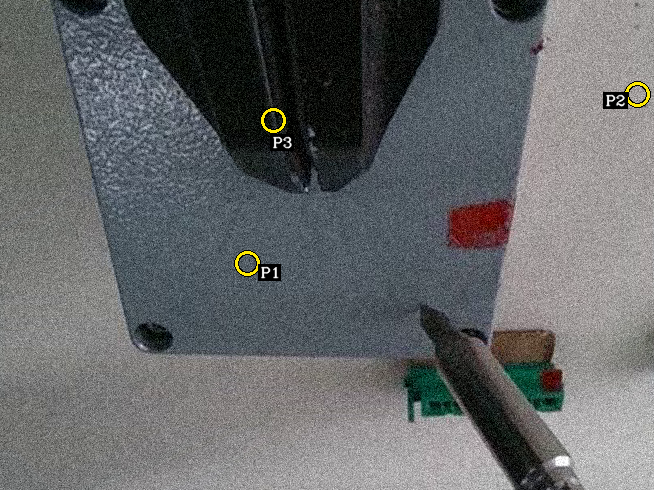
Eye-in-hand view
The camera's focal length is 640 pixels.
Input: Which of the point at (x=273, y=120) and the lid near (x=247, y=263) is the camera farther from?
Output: lid near (x=247, y=263)
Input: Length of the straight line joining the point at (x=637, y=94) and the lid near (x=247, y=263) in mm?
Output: 107
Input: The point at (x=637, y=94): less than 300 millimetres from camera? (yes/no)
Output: yes
